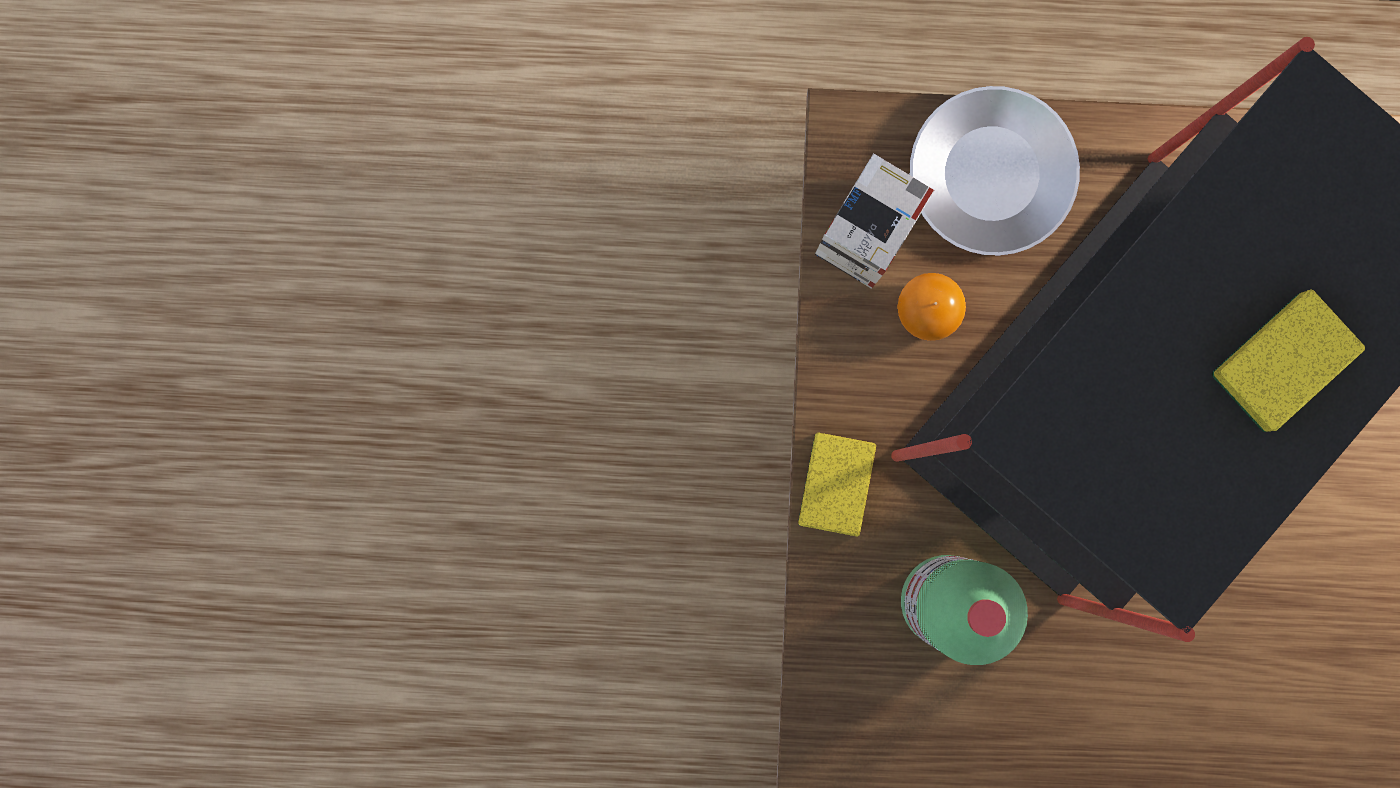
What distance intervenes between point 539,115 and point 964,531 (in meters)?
0.938

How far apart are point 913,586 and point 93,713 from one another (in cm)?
121.2

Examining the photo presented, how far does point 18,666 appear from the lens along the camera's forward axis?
9.250 feet

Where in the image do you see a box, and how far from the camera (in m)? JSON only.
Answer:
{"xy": [874, 221], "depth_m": 2.028}

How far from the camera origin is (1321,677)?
2.177 m

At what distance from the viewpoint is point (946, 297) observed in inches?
84.08

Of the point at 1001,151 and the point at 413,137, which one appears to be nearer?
the point at 1001,151

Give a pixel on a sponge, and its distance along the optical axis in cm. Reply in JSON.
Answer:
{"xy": [1288, 361], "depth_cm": 160.1}

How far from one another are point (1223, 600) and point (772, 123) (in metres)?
0.950

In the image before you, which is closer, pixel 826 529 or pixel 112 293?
pixel 826 529

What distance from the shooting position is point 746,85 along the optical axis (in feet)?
9.356

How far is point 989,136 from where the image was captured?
86.46 inches

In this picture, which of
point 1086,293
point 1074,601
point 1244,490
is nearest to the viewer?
point 1244,490

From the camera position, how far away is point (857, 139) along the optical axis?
2.200m

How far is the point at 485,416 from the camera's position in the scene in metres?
2.833

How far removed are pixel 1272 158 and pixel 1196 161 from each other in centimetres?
27.5

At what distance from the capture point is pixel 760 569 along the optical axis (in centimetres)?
282.5

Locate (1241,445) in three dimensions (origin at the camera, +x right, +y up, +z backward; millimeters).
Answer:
(387, -37, -1630)

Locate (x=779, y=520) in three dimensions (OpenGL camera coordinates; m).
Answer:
(0.098, -0.157, -2.827)
